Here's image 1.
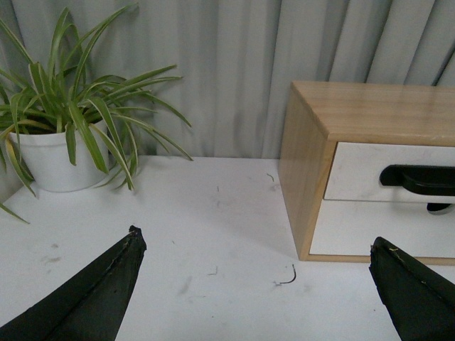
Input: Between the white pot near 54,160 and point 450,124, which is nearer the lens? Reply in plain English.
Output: I'd say point 450,124.
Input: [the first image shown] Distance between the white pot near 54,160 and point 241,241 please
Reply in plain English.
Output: Roughly 36 cm.
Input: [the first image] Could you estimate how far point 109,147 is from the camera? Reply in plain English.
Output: 48 cm from the camera.
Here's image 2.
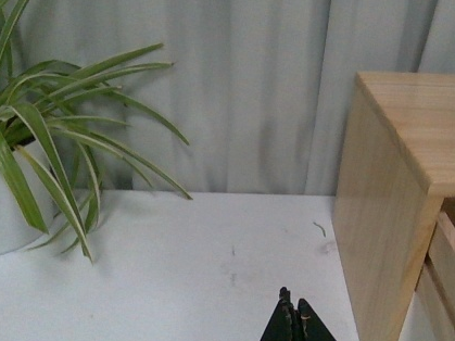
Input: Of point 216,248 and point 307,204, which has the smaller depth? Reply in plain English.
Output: That would be point 216,248.
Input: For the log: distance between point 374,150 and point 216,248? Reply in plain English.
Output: About 24 cm apart.
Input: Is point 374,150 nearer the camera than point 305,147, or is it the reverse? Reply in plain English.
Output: Point 374,150 is closest.
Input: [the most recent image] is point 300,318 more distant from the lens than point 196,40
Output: no
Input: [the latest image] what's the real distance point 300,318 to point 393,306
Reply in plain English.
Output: Estimated: 27 cm.
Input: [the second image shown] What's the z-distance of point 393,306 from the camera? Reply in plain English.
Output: 32 cm, roughly.
